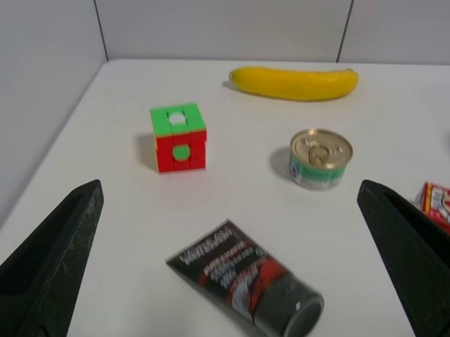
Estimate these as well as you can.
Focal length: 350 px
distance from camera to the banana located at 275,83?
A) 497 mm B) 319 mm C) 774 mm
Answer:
A
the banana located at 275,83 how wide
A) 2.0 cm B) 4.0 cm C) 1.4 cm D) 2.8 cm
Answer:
B
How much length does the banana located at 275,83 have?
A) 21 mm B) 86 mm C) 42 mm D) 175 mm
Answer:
D
